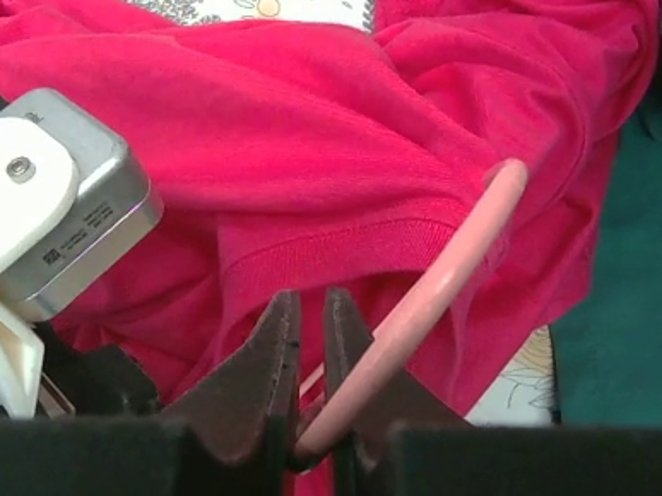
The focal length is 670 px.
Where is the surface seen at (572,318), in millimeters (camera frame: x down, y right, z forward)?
(30, 103, 289)

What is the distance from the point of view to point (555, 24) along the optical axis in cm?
23.9

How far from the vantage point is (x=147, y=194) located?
15.8 cm

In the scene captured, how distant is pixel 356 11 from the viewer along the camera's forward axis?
31.0cm

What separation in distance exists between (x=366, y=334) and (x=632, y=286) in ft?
0.665

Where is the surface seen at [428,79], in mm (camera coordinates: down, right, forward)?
(-62, 36, 246)

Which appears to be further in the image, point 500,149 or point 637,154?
point 637,154

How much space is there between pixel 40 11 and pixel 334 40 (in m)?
0.133

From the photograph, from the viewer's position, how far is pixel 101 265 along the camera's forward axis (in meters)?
0.154

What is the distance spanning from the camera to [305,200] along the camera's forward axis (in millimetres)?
224

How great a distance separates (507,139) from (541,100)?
2.1 centimetres

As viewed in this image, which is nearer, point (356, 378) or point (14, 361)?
point (356, 378)

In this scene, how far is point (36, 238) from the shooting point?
0.442ft

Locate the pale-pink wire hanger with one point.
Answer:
(447, 272)

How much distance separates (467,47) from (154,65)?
0.114 m

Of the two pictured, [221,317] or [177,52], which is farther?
[221,317]

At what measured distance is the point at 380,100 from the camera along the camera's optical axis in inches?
8.92

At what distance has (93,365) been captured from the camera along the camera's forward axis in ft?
0.568
